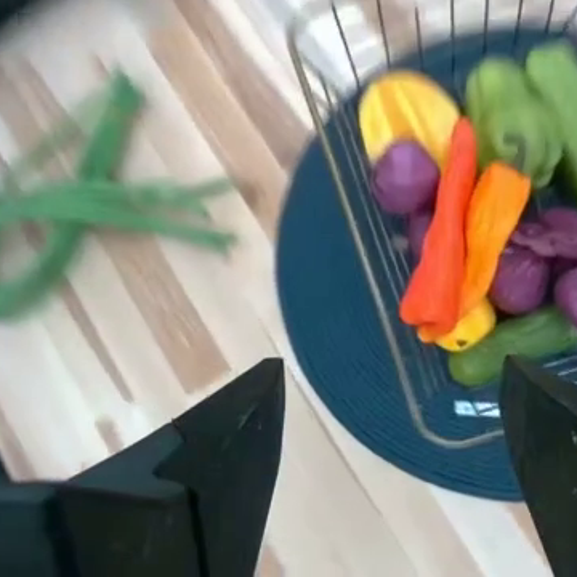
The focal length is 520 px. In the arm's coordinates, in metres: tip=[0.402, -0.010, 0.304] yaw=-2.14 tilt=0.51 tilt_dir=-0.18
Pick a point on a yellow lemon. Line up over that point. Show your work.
Yellow lemon: pixel (406, 112)
Where the gripper would land: (439, 358)
Gap right in the image ≈ -0.018 m
Gap up in the image ≈ 0.177 m
Image right, in the arm's axes = (cos(yaw), sin(yaw)) = (cos(-2.14), sin(-2.14)) = (-0.539, -0.842)
Image up, in the arm's axes = (-sin(yaw), cos(yaw)) = (0.842, -0.539)
Move = gap right * image right + gap up * image up = -0.018 * (-0.539, -0.842) + 0.177 * (0.842, -0.539) = (0.159, -0.080) m
Target = tip + move = (0.402, -0.010) + (0.159, -0.080) = (0.561, -0.090) m
Length of the move = sqrt(0.159^2 + (-0.080)^2) = 0.178 m
Lined up before the move (within 0.02 m)? 0.178 >= 0.02, so no
